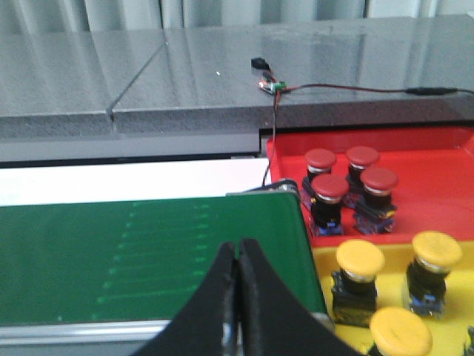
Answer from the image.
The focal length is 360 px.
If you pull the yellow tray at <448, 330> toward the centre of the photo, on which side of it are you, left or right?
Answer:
left
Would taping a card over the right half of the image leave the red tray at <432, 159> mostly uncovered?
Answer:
no
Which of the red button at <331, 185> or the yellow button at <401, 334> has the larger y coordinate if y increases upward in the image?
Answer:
the red button
